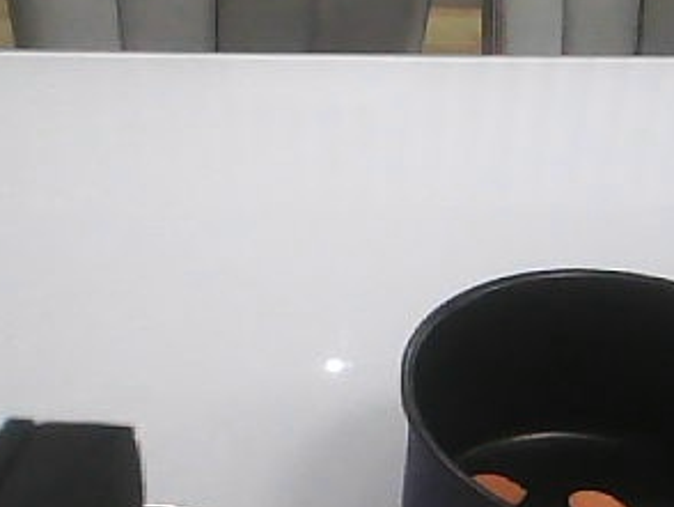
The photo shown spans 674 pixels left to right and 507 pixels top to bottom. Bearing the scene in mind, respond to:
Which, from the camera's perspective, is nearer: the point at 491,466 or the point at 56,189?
the point at 491,466

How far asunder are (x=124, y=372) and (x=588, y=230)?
299 mm

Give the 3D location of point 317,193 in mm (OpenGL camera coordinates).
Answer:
(-12, 37, -708)

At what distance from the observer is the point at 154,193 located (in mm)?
699

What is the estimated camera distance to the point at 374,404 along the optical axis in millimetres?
523

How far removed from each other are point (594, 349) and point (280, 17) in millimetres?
918

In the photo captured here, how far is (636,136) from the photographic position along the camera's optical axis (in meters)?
0.81

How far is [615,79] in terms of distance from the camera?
2.976 ft

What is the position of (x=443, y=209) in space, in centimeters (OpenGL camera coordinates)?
(6.7, 2.7, -69.8)

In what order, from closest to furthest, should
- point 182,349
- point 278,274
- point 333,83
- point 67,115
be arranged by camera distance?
point 182,349
point 278,274
point 67,115
point 333,83

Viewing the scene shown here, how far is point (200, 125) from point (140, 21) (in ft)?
1.78

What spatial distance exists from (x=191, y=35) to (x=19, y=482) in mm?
1262

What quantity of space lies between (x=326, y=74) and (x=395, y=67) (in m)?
0.06

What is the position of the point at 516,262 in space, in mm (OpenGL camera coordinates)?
(104, -5, -646)

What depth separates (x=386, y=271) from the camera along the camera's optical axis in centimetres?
63.0

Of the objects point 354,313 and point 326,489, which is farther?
point 354,313

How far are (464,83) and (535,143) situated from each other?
11.5cm

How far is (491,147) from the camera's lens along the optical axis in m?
0.78

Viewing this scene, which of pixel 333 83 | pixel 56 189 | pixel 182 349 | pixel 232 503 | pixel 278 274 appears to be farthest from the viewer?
pixel 333 83

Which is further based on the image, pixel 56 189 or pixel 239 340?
pixel 56 189

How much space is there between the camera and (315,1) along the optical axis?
4.275 feet

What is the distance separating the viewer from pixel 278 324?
22.84 inches

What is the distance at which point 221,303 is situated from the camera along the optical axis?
0.60 m
